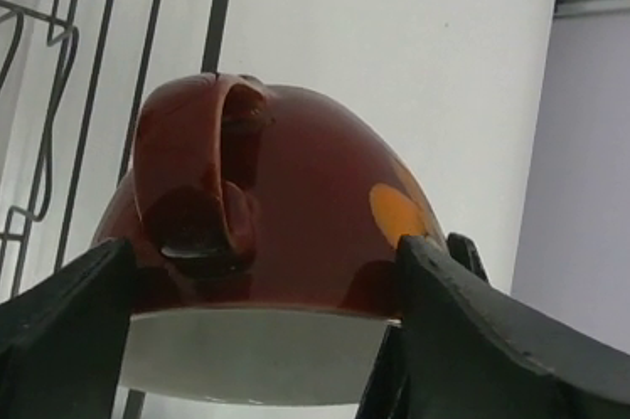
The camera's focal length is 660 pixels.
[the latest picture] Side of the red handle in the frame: left.
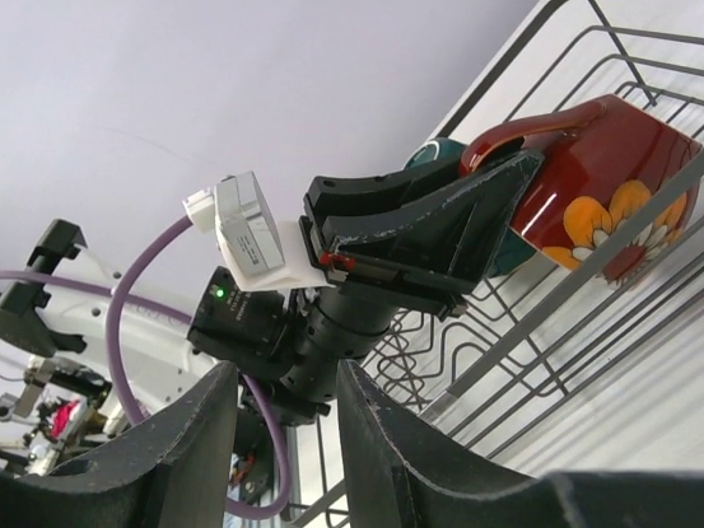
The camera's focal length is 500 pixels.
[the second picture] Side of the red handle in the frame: right.
